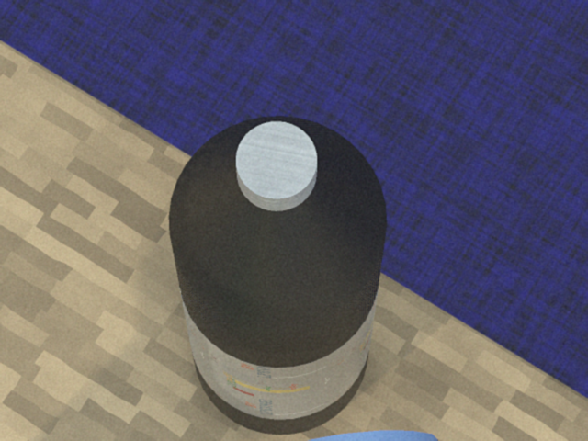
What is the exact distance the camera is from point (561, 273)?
205.7 cm

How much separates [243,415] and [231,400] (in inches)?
1.02

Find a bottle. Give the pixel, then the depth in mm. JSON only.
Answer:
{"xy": [278, 270], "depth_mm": 878}

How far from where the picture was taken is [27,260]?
1149 millimetres

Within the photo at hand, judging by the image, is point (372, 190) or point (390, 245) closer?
point (372, 190)

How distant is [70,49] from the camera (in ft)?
6.946

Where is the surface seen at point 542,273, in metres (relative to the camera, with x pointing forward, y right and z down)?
(2.057, 0.225, 0.048)

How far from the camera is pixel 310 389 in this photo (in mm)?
1029

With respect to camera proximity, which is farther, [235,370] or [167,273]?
[167,273]

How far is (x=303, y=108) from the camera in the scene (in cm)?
210.1

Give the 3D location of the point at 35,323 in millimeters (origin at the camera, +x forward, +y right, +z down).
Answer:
(1140, -130, 52)

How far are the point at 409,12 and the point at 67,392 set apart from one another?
106.0 centimetres

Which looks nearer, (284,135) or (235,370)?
(284,135)

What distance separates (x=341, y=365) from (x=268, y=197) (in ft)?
0.651

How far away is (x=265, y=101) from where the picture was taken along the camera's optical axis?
2.103 metres

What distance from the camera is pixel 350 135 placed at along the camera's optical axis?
209.4 centimetres

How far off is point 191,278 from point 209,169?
0.150 feet

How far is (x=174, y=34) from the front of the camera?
212.1 centimetres
